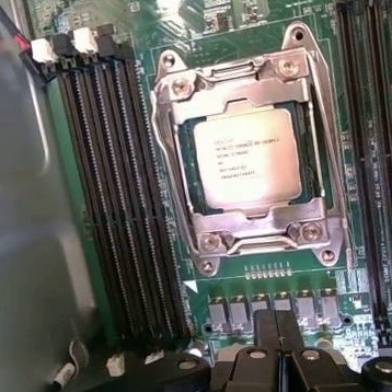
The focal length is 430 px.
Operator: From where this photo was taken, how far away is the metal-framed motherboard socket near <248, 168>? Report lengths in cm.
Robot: 18.4 centimetres
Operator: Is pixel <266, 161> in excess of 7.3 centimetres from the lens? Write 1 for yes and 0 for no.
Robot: 1
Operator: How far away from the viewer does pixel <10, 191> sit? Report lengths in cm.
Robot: 18.8 centimetres
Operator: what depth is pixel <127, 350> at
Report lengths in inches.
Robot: 8.4 inches
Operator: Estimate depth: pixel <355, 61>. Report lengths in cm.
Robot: 16.7 centimetres
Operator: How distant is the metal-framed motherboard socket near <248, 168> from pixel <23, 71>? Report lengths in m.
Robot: 0.112 metres
